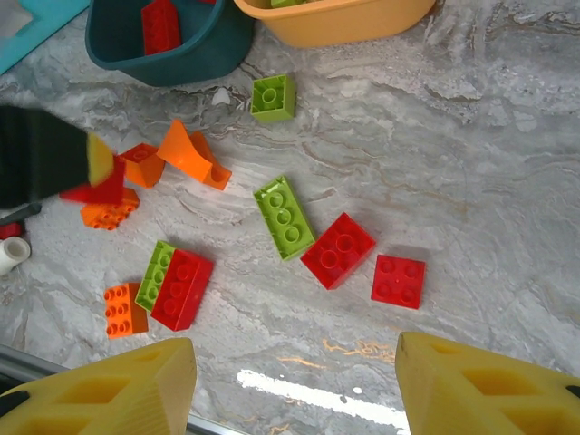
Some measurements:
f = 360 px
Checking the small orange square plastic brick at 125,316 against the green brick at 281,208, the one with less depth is the green brick.
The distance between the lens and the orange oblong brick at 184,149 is 31.1 centimeters.
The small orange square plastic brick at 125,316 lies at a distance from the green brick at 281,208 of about 18.2 centimeters.
